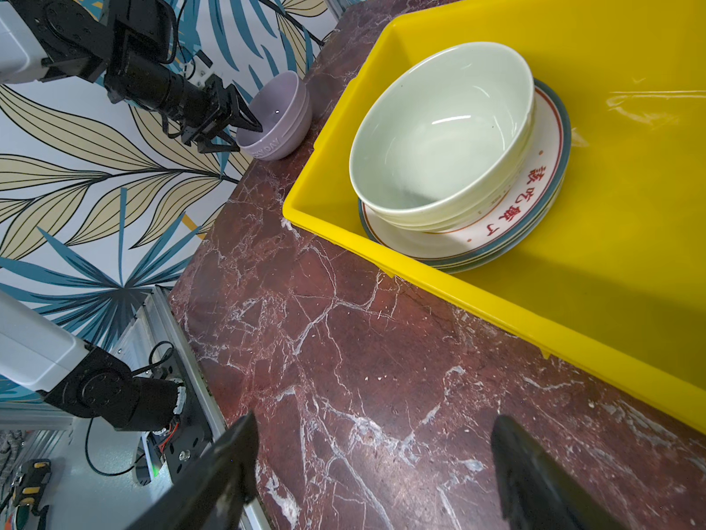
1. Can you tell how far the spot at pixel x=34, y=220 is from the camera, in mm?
534 mm
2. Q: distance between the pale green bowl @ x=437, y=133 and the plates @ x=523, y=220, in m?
0.119 m
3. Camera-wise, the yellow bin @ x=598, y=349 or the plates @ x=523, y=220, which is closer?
the yellow bin
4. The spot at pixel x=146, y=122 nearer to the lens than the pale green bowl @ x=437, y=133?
no
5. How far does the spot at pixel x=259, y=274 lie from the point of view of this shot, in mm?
472 mm
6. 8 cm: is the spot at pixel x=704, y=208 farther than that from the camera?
yes
